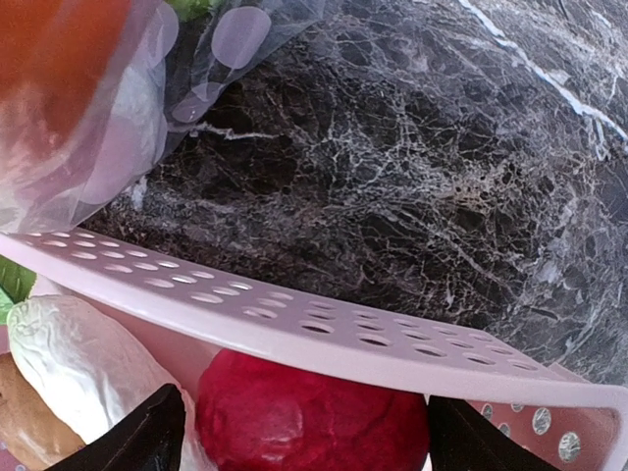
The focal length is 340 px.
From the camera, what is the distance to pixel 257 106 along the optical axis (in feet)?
0.452

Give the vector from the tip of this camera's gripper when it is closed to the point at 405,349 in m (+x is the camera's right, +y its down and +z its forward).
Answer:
(0.019, -0.030, -0.034)

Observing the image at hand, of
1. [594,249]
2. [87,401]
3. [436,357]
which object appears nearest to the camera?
[436,357]

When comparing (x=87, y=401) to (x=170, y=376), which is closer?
(x=87, y=401)

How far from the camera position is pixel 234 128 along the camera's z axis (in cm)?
13.9

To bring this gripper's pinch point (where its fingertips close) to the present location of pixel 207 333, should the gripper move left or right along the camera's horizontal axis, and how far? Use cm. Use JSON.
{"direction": "left", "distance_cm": 1.7}

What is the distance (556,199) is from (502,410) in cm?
9.4

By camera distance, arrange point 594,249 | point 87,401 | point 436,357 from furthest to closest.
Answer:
point 594,249
point 87,401
point 436,357

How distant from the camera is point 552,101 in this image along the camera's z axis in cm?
12.1

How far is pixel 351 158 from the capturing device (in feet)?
0.438

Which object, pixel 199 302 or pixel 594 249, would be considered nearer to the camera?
pixel 199 302

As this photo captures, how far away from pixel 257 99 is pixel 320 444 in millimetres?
130

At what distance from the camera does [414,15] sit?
12.8cm

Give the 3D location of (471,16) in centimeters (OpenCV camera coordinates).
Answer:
(8.0, -10.6, 12.4)

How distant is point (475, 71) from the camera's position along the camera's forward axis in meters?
0.125

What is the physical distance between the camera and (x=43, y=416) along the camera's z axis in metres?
0.107

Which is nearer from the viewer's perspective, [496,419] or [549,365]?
[496,419]

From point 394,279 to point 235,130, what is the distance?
92mm

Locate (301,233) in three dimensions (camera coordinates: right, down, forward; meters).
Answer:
(-0.001, -0.001, 0.137)

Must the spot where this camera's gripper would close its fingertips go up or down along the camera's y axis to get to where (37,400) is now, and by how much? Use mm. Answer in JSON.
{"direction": "down", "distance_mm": 25}

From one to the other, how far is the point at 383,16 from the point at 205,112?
0.093 metres

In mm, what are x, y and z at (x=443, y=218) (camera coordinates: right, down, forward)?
(56, -7, 129)

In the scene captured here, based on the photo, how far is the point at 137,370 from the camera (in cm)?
11.0

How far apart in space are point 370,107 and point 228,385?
116 mm

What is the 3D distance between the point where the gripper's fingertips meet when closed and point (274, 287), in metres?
0.049

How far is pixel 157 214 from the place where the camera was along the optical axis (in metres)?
0.144

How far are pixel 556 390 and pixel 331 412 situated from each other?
48 millimetres
